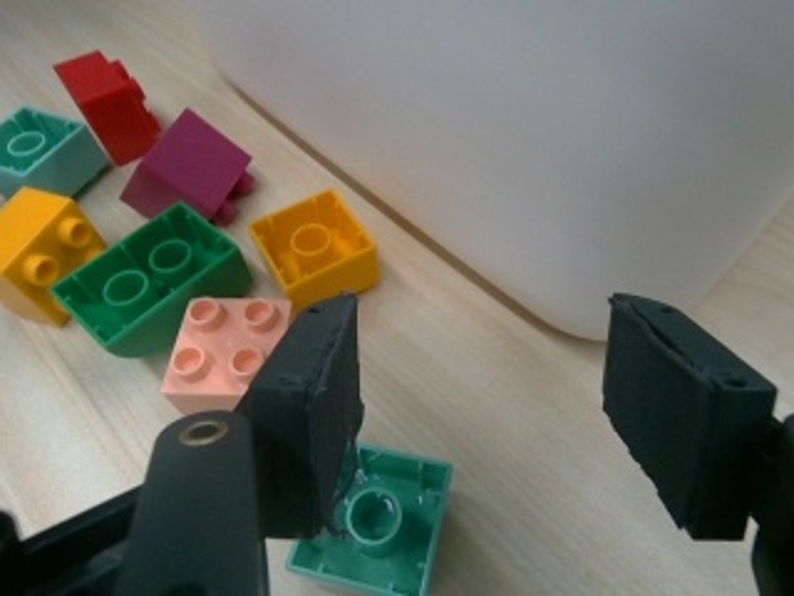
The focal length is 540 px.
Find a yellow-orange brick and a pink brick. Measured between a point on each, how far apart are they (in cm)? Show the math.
Yellow-orange brick: pixel (28, 249), depth ≈ 16.0 cm
Pink brick: pixel (224, 348), depth ≈ 15.3 cm
Offset in the image plane ≈ 6.9 cm
Depth offset = 16.0 − 15.3 = 0.7 cm
Distance = √(offset in the image plane² + depth offset²) = √(6.9² + 0.7²) = 6.9 cm
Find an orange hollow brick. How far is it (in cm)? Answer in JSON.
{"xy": [313, 244], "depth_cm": 18.1}
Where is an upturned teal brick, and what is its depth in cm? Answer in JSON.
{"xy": [375, 515], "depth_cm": 13.3}
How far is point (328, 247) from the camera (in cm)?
17.3
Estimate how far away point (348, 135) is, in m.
0.186
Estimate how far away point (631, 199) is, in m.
0.121
